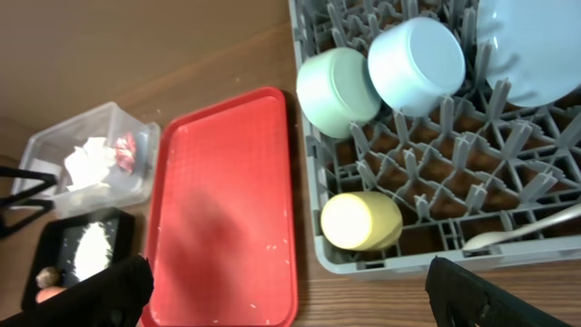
Query: distance from camera to the point at (132, 312) in centimetres? Roughly is fine.
Result: around 8 cm
Query: distance from camera to the point at (386, 133) in centimetres? Roughly is fine.
Result: around 42 cm
Query: distance from camera to the point at (232, 41) in centimetres? Roughly is fine.
Result: around 66 cm
Query: distance from camera to the point at (444, 138) in centimetres? Roughly is fine.
Result: around 39 cm
Query: distance from camera to the point at (488, 161) in centimetres? Roughly is fine.
Result: around 35 cm
